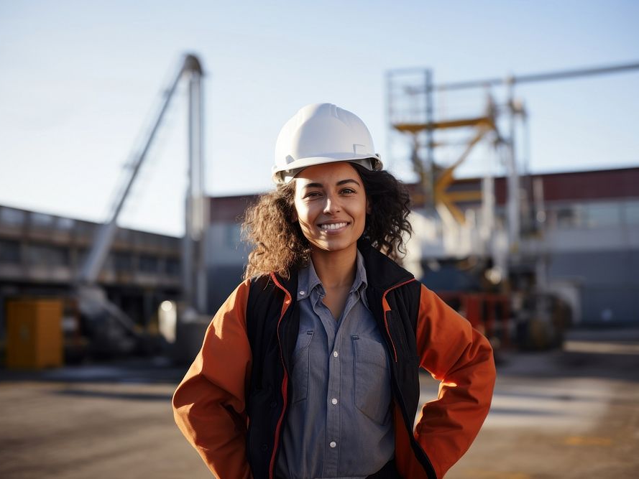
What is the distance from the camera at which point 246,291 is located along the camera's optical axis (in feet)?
8.08

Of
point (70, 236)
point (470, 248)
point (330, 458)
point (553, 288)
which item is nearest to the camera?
point (330, 458)

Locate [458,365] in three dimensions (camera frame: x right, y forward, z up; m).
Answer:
(0.50, 2.51, -0.46)

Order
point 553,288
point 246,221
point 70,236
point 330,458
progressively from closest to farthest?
point 330,458
point 246,221
point 70,236
point 553,288

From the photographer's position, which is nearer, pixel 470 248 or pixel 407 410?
pixel 407 410

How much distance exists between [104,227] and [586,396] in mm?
13359

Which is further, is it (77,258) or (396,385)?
(77,258)

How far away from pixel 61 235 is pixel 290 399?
2120 cm

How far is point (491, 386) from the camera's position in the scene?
248 cm

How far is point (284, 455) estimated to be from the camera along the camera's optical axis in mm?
2323

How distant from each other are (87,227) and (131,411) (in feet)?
50.5

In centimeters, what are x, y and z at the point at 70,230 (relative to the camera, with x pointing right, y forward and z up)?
(-804, 2240, 30)

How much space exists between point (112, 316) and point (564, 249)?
2695 centimetres

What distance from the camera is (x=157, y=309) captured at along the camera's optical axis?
27.1 metres

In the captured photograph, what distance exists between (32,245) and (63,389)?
10324 millimetres

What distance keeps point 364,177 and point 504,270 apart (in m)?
17.0

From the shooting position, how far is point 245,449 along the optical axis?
2.34 m

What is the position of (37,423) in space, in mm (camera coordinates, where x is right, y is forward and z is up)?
(-3454, 8492, -2256)

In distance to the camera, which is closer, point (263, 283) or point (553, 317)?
point (263, 283)

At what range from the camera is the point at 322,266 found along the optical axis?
261 cm

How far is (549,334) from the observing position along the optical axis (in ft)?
63.2

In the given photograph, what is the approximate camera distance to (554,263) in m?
37.2

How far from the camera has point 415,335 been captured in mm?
2489
